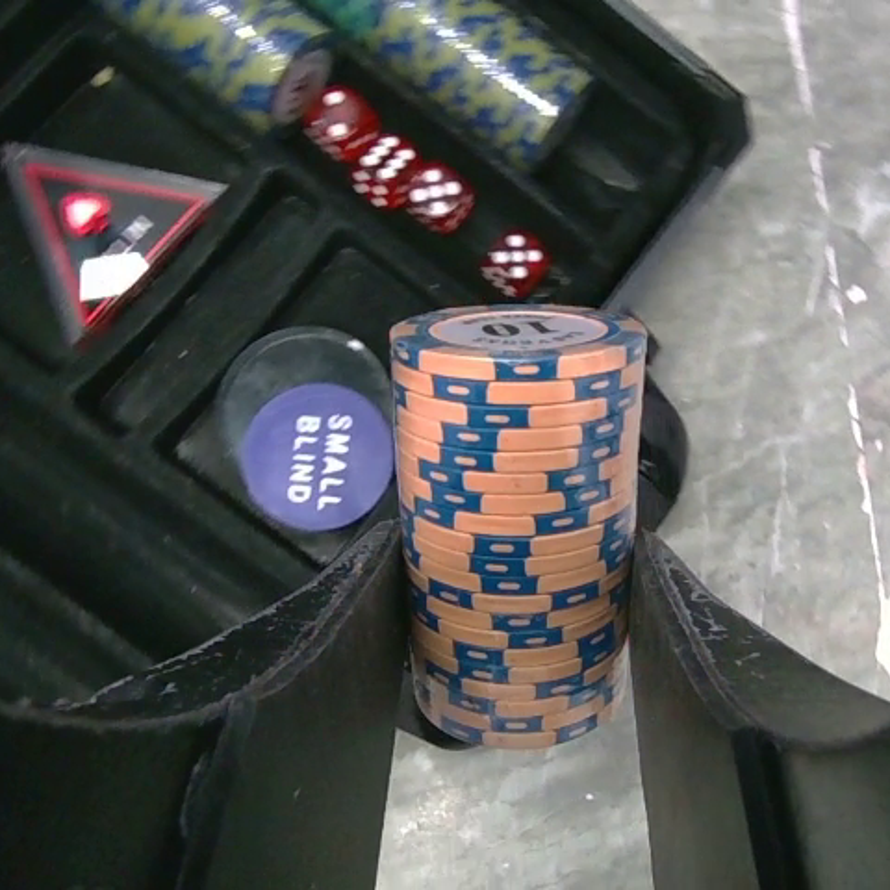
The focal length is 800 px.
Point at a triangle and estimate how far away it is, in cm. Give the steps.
Position in the image: (110, 214)
Edge pixels: (33, 246), (213, 181)
Size in pixels = sqrt((213 - 33)^2 + (246 - 181)^2) = 191 px
True size: about 6.0 cm
Depth = focal length * true size / size in pixels = 800 * 6.0 / 191 = 25.1 cm
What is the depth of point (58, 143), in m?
0.265
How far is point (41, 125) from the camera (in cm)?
26.4
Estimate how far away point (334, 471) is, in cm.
25.9
